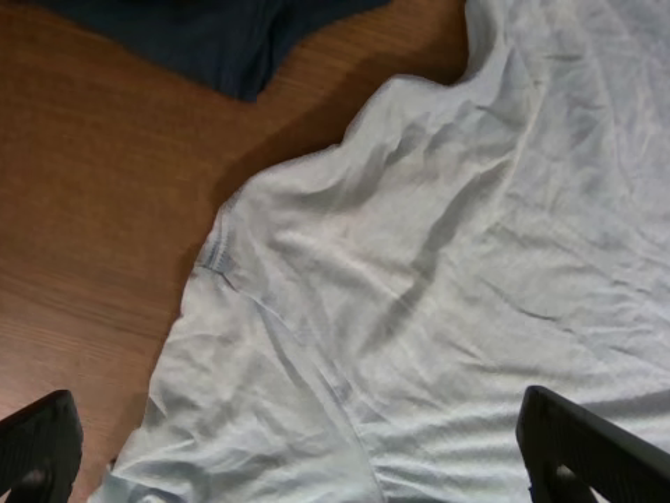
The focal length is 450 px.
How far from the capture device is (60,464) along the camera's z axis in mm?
84

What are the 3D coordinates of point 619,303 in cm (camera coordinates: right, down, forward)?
(17.7, 3.3, 29.4)

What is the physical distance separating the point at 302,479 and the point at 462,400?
0.113 metres

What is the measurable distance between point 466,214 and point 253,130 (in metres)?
0.137

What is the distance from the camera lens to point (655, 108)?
285mm

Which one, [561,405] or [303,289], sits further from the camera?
[303,289]

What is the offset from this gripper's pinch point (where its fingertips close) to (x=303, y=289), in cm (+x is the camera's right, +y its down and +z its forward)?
(-1.2, -1.1, 18.1)

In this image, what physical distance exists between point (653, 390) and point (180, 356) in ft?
0.988

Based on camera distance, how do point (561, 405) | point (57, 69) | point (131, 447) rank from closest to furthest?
1. point (561, 405)
2. point (57, 69)
3. point (131, 447)

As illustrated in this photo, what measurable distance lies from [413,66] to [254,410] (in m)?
0.229

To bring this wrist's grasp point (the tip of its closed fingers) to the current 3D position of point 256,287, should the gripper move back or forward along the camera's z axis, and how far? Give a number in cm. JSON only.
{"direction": "forward", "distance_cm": 17.7}

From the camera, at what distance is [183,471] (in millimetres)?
275

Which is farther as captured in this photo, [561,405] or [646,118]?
[646,118]

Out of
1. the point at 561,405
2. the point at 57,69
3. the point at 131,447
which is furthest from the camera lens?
the point at 131,447

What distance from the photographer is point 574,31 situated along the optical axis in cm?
27.2

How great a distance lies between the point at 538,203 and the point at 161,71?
0.237 meters

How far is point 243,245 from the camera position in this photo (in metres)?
0.269

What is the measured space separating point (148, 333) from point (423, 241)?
177mm

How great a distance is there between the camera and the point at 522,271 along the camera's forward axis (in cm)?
28.7

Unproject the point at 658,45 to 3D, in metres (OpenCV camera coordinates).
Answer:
(0.192, -0.123, 0.282)

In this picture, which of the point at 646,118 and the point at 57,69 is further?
the point at 646,118

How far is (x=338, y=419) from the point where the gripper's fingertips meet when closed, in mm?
202

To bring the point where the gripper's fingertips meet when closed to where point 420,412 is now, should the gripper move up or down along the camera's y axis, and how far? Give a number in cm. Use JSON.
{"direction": "down", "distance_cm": 6.7}

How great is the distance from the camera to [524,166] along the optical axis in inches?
11.04

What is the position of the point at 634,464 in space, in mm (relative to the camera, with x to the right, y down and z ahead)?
(42, 30, 67)

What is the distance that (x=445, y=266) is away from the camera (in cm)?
28.1

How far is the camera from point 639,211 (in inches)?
11.39
